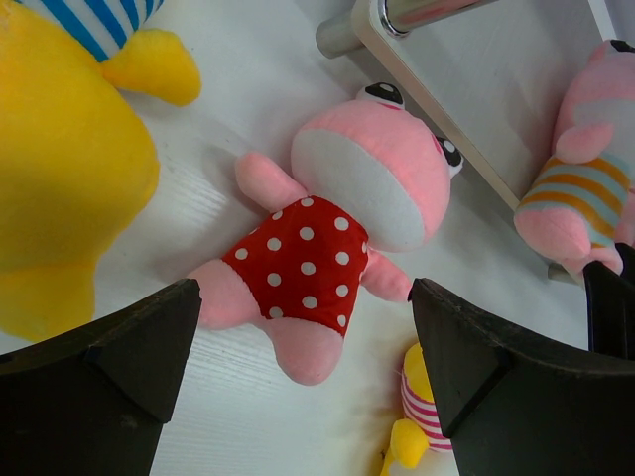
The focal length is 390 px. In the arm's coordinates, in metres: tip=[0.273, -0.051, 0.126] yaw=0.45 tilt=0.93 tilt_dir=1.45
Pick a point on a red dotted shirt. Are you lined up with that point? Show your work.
Red dotted shirt: pixel (301, 263)
Spot straight below the gripper: (202, 247)
Gap right in the image ≈ 0.034 m
Gap up in the image ≈ -0.005 m
Image right, in the arm's axes = (cos(yaw), sin(yaw)) = (cos(0.45), sin(0.45)) = (0.900, 0.435)
Image up, in the arm's axes = (-sin(yaw), cos(yaw)) = (-0.435, 0.900)
Move = gap right × image right + gap up × image up = 0.034 × (0.900, 0.435) + (-0.005) × (-0.435, 0.900) = (0.033, 0.010) m
Goal = tip + move = (0.273, -0.051) + (0.033, 0.010) = (0.306, -0.041) m
Length of the move = √(0.033² + 0.010²) = 0.034 m
Lined up (within 0.02 m)? 0.034 ≥ 0.02, so no
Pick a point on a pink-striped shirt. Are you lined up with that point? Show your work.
Pink-striped shirt: pixel (420, 411)
Spot straight below the gripper: (202, 247)
Gap right in the image ≈ 0.169 m
Gap up in the image ≈ -0.157 m
Image right, in the arm's axes = (cos(yaw), sin(yaw)) = (cos(0.45), sin(0.45)) = (0.900, 0.435)
Image up, in the arm's axes = (-sin(yaw), cos(yaw)) = (-0.435, 0.900)
Move = gap right × image right + gap up × image up = 0.169 × (0.900, 0.435) + (-0.157) × (-0.435, 0.900) = (0.220, -0.068) m
Goal = tip + move = (0.273, -0.051) + (0.220, -0.068) = (0.493, -0.119) m
Length of the move = √(0.220² + (-0.068)²) = 0.230 m
Lined up (within 0.02 m)? 0.230 ≥ 0.02, so no
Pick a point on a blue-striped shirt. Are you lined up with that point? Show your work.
Blue-striped shirt: pixel (102, 25)
Spot straight below the gripper: (202, 247)
Gap right in the image ≈ -0.057 m
Gap up in the image ≈ 0.096 m
Image right, in the arm's axes = (cos(yaw), sin(yaw)) = (cos(0.45), sin(0.45)) = (0.900, 0.435)
Image up, in the arm's axes = (-sin(yaw), cos(yaw)) = (-0.435, 0.900)
Move = gap right × image right + gap up × image up = -0.057 × (0.900, 0.435) + 0.096 × (-0.435, 0.900) = (-0.093, 0.062) m
Goal = tip + move = (0.273, -0.051) + (-0.093, 0.062) = (0.180, 0.011) m
Length of the move = √((-0.093)² + 0.062²) = 0.112 m
Lined up (within 0.02 m)? 0.112 ≥ 0.02, so no
